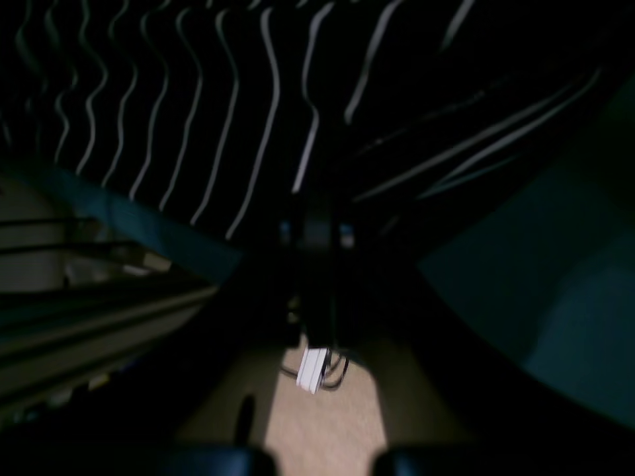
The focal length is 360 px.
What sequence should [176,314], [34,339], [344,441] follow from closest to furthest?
[34,339] < [176,314] < [344,441]

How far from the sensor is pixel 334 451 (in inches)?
40.59

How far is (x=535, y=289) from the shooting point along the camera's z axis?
136mm

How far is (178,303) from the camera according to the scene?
1.221ft

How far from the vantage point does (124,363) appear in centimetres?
32.8

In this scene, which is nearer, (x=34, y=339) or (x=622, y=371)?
(x=622, y=371)

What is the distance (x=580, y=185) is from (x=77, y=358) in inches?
13.35

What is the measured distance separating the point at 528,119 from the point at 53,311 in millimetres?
322

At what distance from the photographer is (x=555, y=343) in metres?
0.133

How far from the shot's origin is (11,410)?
0.819ft

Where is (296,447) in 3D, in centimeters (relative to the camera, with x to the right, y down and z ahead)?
(-6.3, 62.2, 107.5)

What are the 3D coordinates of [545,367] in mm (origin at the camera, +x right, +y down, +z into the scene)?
(87, 49, 135)

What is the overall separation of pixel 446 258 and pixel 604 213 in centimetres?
5.7

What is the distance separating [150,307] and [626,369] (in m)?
0.340

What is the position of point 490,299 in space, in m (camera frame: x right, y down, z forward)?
(0.069, 0.024, 0.142)

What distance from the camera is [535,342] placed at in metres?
0.136

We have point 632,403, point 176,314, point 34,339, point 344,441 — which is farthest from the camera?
point 344,441

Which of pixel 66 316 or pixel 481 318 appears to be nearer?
pixel 481 318

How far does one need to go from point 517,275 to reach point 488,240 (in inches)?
0.67

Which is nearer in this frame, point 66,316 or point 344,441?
point 66,316

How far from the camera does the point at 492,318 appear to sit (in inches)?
5.56

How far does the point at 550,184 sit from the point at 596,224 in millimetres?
21

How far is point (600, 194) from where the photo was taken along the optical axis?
5.02 inches
